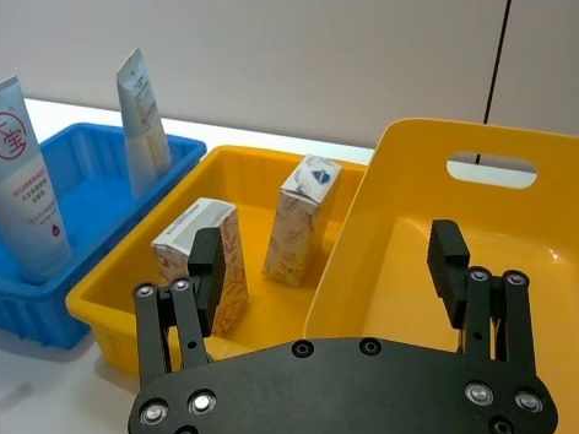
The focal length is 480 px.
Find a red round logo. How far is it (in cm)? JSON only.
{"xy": [6, 133], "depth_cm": 35.6}
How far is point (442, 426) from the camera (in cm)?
10.1
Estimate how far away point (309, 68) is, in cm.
63.7
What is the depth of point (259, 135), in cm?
70.8
